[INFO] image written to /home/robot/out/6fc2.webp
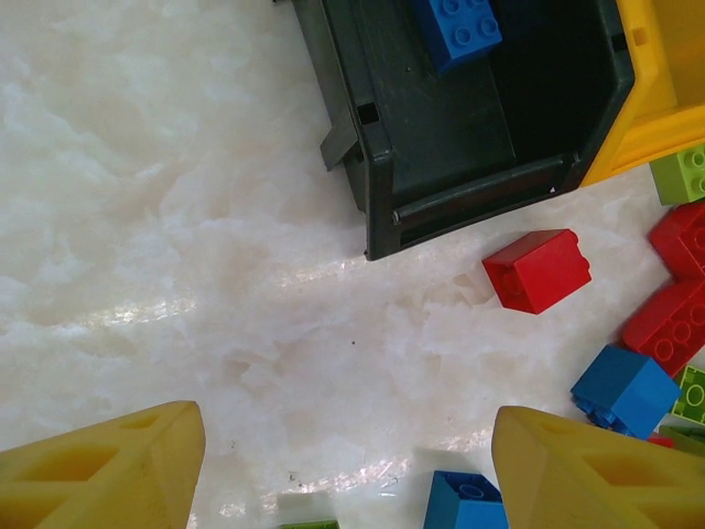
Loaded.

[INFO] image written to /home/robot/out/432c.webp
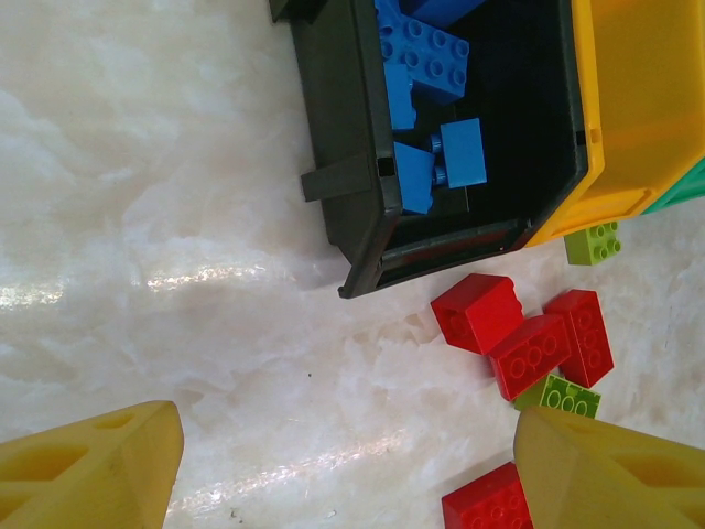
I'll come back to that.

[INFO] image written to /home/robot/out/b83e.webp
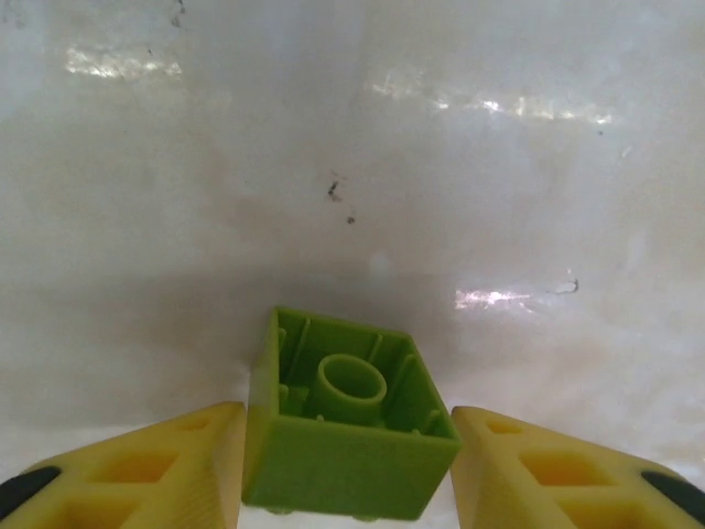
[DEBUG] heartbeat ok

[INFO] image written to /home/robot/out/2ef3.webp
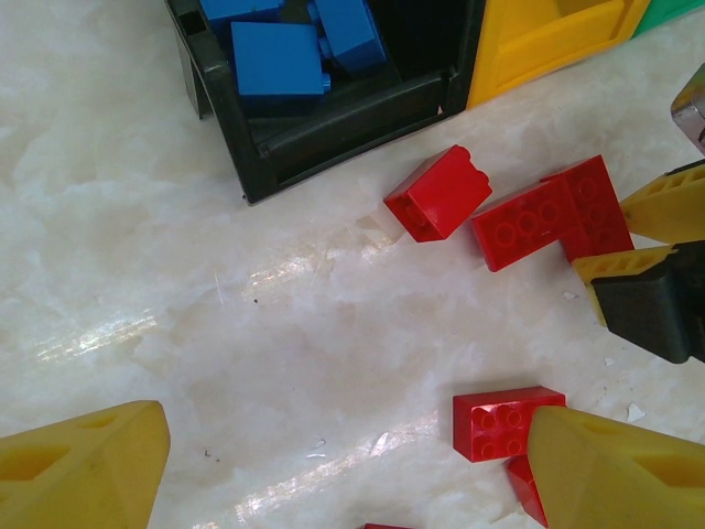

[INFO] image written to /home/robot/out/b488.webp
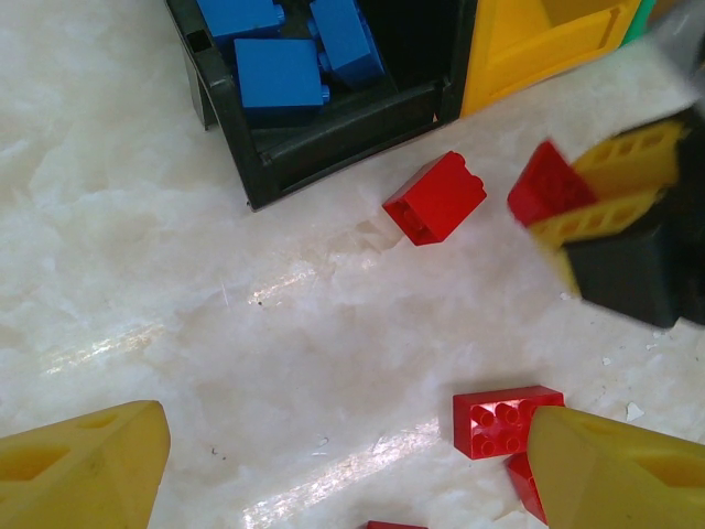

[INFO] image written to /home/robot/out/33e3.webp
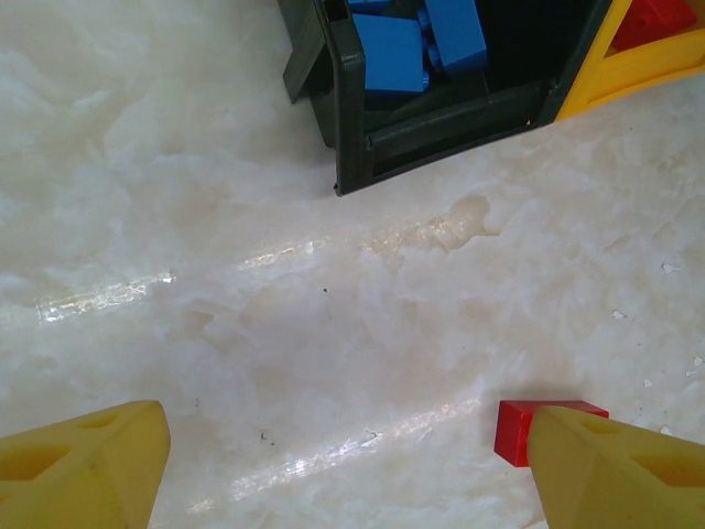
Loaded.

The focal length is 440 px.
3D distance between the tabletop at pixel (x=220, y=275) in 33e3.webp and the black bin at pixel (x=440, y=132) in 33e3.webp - 4.8 inches
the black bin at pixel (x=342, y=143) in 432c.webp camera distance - 7.4 inches
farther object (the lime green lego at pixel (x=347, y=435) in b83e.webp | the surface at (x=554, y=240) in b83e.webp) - The surface at (x=554, y=240) in b83e.webp
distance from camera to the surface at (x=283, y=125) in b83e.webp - 2.9 inches
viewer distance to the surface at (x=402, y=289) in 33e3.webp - 9.2 inches
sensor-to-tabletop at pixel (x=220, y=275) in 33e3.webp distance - 8.2 inches
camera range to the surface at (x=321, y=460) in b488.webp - 9.3 inches
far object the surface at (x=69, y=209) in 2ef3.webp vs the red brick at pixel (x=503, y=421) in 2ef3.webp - The red brick at pixel (x=503, y=421) in 2ef3.webp
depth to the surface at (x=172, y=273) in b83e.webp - 3.3 inches
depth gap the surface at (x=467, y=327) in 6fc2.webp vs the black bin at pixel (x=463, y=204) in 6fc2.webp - 1.8 inches
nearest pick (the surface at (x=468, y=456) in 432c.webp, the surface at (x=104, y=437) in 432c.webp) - The surface at (x=104, y=437) in 432c.webp
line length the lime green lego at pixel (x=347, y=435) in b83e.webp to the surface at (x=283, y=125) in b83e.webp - 2.0 inches
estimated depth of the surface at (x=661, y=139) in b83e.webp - 3.4 inches
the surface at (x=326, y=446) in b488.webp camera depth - 9.4 inches
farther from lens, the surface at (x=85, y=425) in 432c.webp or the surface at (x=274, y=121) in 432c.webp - The surface at (x=274, y=121) in 432c.webp
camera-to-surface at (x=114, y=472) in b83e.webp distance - 2.7 inches
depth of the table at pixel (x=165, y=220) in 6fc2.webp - 8.5 inches
